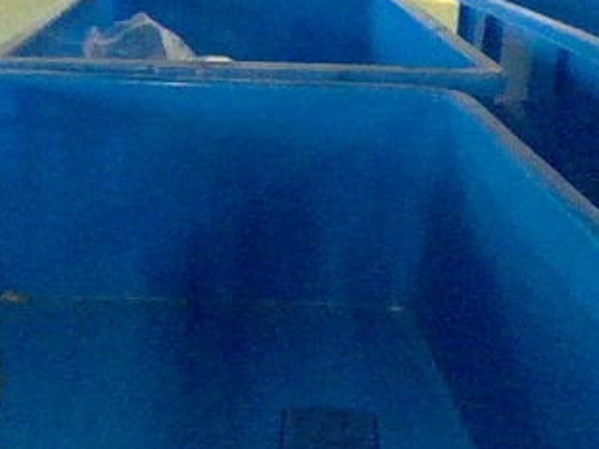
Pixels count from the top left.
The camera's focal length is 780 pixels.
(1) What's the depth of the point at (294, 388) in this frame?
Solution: Approx. 461 millimetres
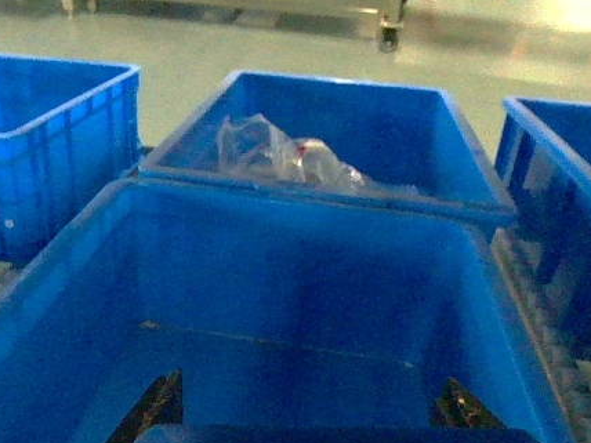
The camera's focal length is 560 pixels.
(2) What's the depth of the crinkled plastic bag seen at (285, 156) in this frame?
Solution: Approx. 731 millimetres
